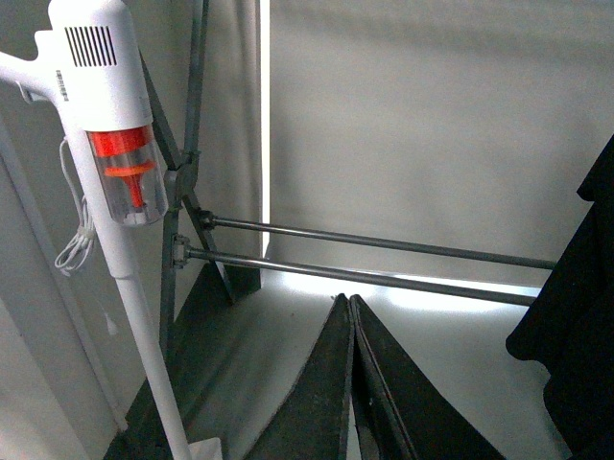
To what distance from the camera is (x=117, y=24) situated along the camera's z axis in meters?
0.461

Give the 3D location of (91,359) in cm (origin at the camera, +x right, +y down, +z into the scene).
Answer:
(-46.9, 27.1, 82.9)

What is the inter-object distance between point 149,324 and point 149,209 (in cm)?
23.7

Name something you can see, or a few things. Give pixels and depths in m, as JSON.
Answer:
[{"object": "white stick vacuum", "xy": [120, 145], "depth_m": 0.525}]

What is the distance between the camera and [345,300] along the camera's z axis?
0.306ft

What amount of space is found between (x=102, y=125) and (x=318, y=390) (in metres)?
0.542

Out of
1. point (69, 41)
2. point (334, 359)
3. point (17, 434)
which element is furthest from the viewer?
point (17, 434)

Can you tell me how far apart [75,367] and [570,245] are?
1.041 metres

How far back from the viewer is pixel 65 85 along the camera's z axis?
1.587ft

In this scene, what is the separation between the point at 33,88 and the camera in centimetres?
49.2

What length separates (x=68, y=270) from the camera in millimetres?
610

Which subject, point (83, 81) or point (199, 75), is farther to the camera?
point (199, 75)

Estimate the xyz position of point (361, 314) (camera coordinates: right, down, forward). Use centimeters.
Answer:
(1.2, 1.8, 8.7)

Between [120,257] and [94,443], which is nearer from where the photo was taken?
[120,257]

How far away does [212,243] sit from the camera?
3.740ft

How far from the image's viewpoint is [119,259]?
0.617 m

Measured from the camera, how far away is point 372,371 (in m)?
0.074

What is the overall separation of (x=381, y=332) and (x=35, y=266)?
29.31 inches
